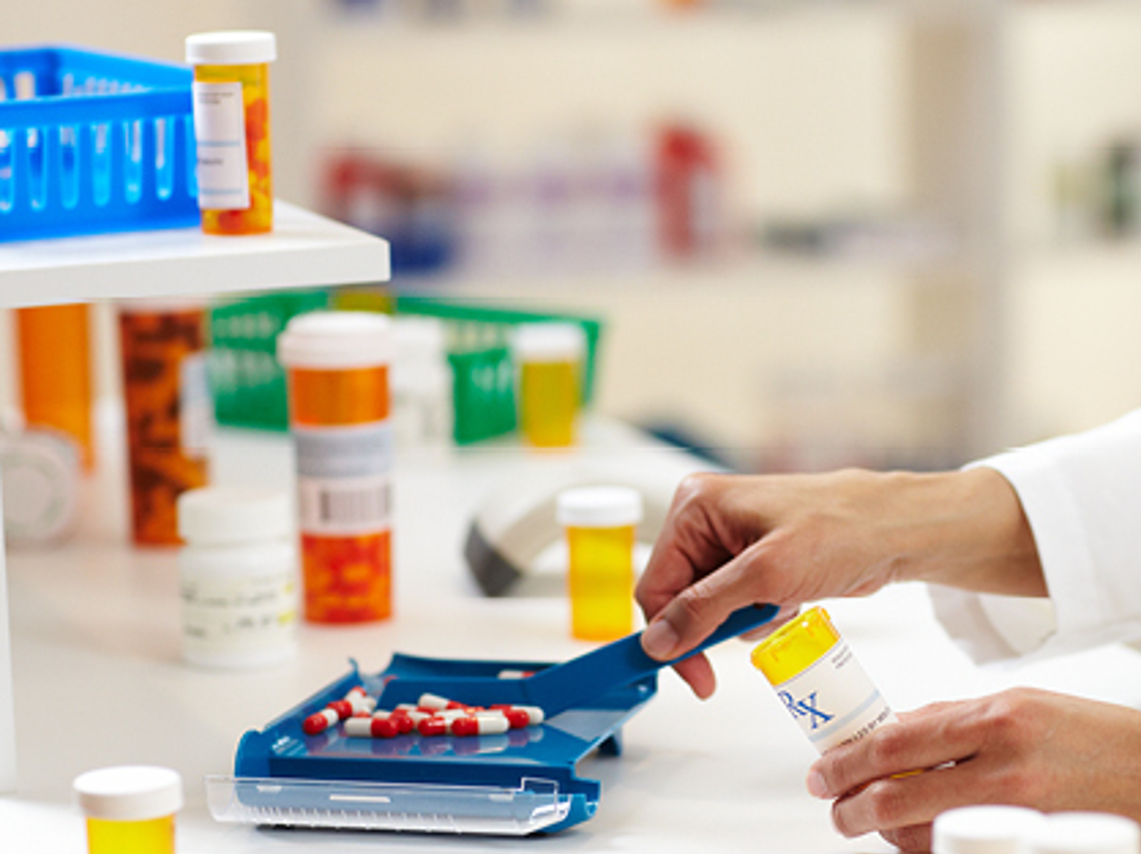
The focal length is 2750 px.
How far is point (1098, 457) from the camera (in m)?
1.199
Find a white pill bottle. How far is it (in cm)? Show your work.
Position in the image: (238, 577)
Edges: (233, 489), (241, 667)
Apparent size = √((241 - 233)² + (667 - 489)²) = 178 px
Real size ≈ 8.0 cm
Depth = focal length · real size / apparent size = 2750 · 8.0 / 178 = 123.6 cm
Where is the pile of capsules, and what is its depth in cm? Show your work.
Position in the image: (419, 718)
Edges: (307, 718), (541, 718)
Apparent size = 541 - 307 = 234 px
Real size ≈ 9.2 cm
Depth = focal length · real size / apparent size = 2750 · 9.2 / 234 = 108.1 cm
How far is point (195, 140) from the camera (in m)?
1.133
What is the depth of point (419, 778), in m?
1.048
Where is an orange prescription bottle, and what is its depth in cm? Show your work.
Position in the image: (342, 462)
Edges: (334, 312), (350, 620)
Apparent size = √((350 - 334)² + (620 - 312)²) = 308 px
Real size ≈ 14.7 cm
Depth = focal length · real size / apparent size = 2750 · 14.7 / 308 = 131.2 cm
